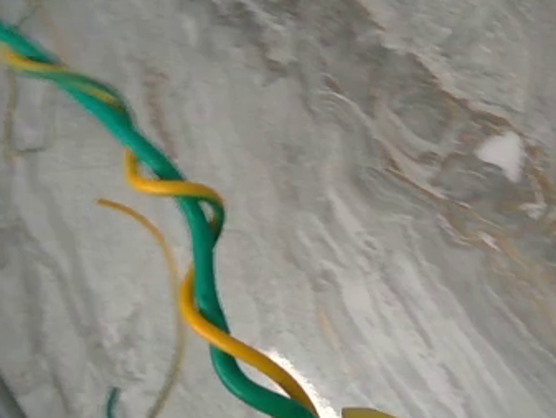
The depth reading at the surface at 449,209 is 28 cm.
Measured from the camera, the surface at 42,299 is 42 cm away.
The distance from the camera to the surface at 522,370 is 25 cm.
